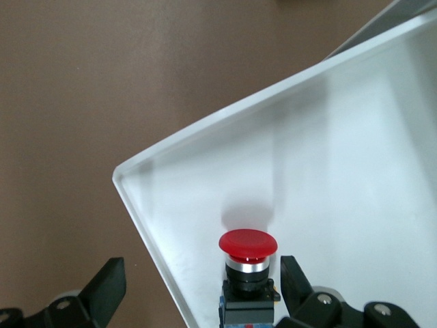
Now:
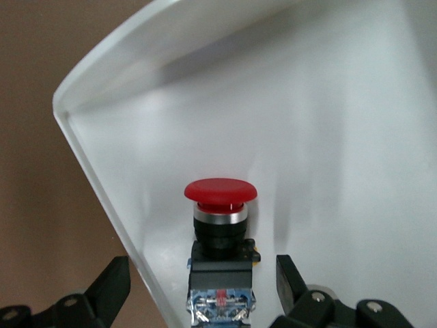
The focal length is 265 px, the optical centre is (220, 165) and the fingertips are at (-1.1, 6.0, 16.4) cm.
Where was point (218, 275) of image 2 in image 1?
[246, 312]
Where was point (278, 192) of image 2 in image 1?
[292, 239]
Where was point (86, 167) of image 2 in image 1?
[135, 219]
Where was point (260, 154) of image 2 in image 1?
[277, 209]
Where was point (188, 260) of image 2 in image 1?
[220, 298]
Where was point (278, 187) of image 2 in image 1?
[293, 235]
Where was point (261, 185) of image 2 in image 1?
[279, 234]
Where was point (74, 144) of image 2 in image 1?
[127, 201]
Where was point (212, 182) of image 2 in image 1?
[240, 237]
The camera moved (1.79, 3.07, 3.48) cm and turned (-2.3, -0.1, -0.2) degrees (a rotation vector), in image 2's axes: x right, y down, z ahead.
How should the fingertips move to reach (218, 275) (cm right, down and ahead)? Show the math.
In image 1: (246, 312)
Lens distortion: small
Without the rotation = (246, 312) rotated by (2.3, 0.1, 0.2) degrees = (245, 298)
Shift in x = 245 - 218 = 27 px
Pixels from centre = 245 - 220 = 25 px
Depth = (focal length * move right - pixels from centre * move ahead) / shift = (265 * 1.79 - 25 * 3.48) / 27 = (474.35 - 87) / 27 = 387.35 / 27 = 14.3 cm
Right of the camera = (x - centre x) * depth / focal length = (218 - 220) * 14.3 / 265 = -0.1 cm
Down from the camera = (y - centre y) * depth / focal length = (275 - 165) * 14.3 / 265 = 5.9 cm
Offset = (right, down, depth) - fingertips = (-0.1, 5.9, 14.3) - (-1.1, 6.0, 16.4) = (1.0, -0.1, -2.1) cm
Between the fingers? yes
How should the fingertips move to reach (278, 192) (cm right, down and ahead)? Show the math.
In image 1: (292, 239)
Lens distortion: small
Without the rotation = (292, 239) rotated by (2.3, 0.1, 0.2) degrees = (292, 228)
Shift in y = 228 - 192 = 36 px
Pixels from centre = 228 - 165 = 63 px
Depth = (focal length * move down - pixels from centre * move ahead) / shift = (265 * 3.07 - 63 * 3.48) / 36 = (813.55 - 219.24) / 36 = 594.31 / 36 = 16.5 cm
Right of the camera = (x - centre x) * depth / focal length = (278 - 220) * 16.5 / 265 = 3.6 cm
Down from the camera = (y - centre y) * depth / focal length = (192 - 165) * 16.5 / 265 = 1.7 cm
Offset = (right, down, depth) - fingertips = (3.6, 1.7, 16.5) - (-1.1, 6.0, 16.4) = (4.7, -4.3, 0.1) cm
Between the fingers? no
